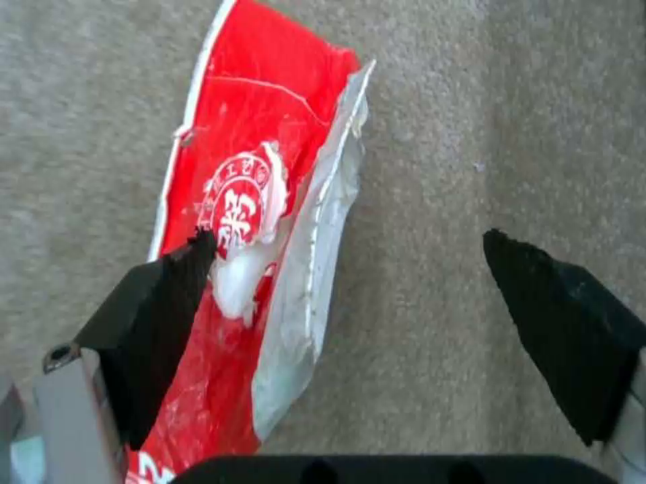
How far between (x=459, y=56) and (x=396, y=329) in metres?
0.125

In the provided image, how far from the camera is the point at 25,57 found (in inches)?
5.57

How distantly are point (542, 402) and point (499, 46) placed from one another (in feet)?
0.511

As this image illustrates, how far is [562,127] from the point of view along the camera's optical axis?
0.199 meters

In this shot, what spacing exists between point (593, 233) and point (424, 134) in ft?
0.374

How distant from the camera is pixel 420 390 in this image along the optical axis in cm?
16.1

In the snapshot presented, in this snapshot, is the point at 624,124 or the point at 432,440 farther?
the point at 624,124

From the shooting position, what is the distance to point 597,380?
0.076 meters

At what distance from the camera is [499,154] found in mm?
187

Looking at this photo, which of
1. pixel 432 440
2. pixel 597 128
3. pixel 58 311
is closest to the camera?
pixel 58 311

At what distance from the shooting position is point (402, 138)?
0.177m

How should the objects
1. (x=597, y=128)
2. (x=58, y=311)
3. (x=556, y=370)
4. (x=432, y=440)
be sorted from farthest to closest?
(x=597, y=128) > (x=432, y=440) > (x=58, y=311) > (x=556, y=370)

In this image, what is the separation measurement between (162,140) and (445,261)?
14.7 cm

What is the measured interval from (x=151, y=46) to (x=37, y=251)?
0.083 metres

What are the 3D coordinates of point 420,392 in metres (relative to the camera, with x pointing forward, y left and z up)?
(0.161, -0.047, -0.055)

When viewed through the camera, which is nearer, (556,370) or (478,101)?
(556,370)

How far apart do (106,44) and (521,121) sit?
22.2 cm

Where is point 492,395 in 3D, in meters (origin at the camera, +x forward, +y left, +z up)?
(0.168, -0.087, -0.059)

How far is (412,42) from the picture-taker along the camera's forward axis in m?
0.185

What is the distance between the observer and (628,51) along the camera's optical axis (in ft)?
0.710

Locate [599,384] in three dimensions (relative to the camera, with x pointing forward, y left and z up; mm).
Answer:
(75, -64, -25)

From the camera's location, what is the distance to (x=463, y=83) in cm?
18.8

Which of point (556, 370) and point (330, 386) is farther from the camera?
point (330, 386)
